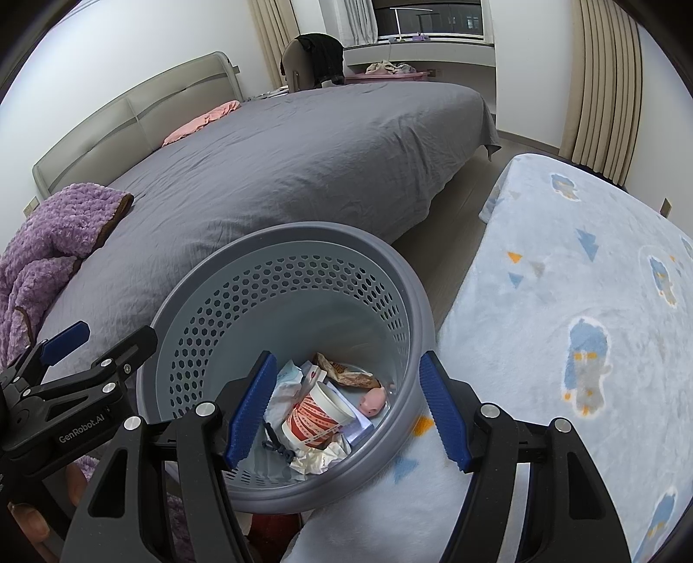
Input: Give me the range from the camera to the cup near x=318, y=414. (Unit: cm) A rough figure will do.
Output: 30 centimetres
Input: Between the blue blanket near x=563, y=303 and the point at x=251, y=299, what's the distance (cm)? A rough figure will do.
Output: 34 centimetres
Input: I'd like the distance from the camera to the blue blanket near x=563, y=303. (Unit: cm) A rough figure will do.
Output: 17 centimetres
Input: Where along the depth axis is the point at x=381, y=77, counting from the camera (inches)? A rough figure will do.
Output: 63 inches
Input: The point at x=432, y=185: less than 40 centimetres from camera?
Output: No
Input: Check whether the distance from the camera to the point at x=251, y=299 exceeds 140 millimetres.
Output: Yes
